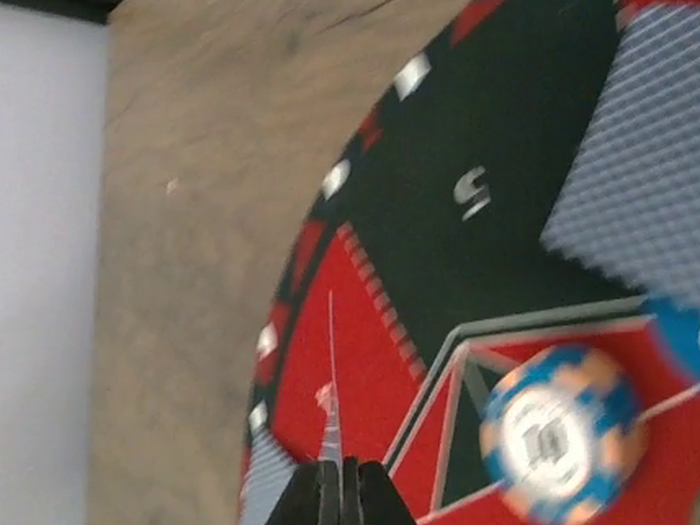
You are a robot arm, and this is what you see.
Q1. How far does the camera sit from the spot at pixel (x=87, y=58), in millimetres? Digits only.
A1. 656

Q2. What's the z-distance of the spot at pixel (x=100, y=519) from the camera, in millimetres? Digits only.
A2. 598

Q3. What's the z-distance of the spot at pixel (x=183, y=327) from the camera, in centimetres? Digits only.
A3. 42.5

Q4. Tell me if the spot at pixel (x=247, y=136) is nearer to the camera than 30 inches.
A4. Yes

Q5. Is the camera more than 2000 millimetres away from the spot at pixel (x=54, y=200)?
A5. No

